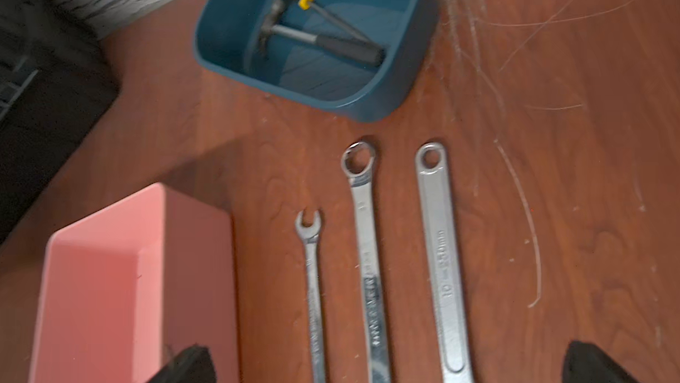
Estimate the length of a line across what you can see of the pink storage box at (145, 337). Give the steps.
Actual size ≈ 16.8 cm
Endpoints: (35, 331), (237, 343)
Size in the image = √((237 − 35)² + (343 − 331)²) = 202 px
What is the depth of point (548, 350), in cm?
24.7
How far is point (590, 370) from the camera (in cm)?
9.1
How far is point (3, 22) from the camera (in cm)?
41.6
